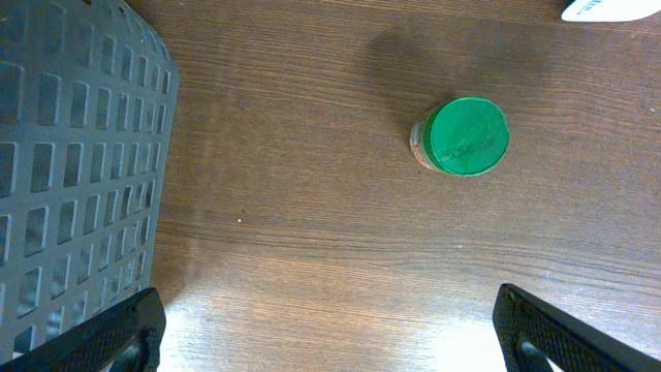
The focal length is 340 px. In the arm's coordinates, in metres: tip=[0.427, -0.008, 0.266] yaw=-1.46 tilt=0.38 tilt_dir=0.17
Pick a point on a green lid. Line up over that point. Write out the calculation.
Green lid: pixel (467, 133)
Where the gripper would land: (337, 198)
Error right in the image ~ 0.109 m
Error up in the image ~ 0.064 m
Image right, in the arm's axes = (cos(yaw), sin(yaw)) = (cos(-1.46), sin(-1.46)) = (0.111, -0.994)
Image up, in the arm's axes = (-sin(yaw), cos(yaw)) = (0.994, 0.111)
Move = error right * image right + error up * image up = 0.109 * (0.111, -0.994) + 0.064 * (0.994, 0.111) = (0.076, -0.101) m
New position = tip + move = (0.427, -0.008) + (0.076, -0.101) = (0.503, -0.109) m
Distance to move = sqrt(0.076**2 + (-0.101)**2) = 0.126 m
Already lined up (within 0.02 m)? 0.126 >= 0.02, so no
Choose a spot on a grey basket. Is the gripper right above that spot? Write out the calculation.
Grey basket: pixel (90, 73)
Where the gripper would land: (337, 198)
Error right in the image ~ -0.154 m
Error up in the image ~ 0.095 m
Image right, in the arm's axes = (cos(yaw), sin(yaw)) = (cos(-1.46), sin(-1.46)) = (0.111, -0.994)
Image up, in the arm's axes = (-sin(yaw), cos(yaw)) = (0.994, 0.111)
Move = error right * image right + error up * image up = -0.154 * (0.111, -0.994) + 0.095 * (0.994, 0.111) = (0.077, 0.164) m
New position = tip + move = (0.427, -0.008) + (0.077, 0.164) = (0.504, 0.156) m
Distance to move = sqrt(0.077**2 + 0.164**2) = 0.181 m
Lined up (within 0.02 m)? 0.181 >= 0.02, so no
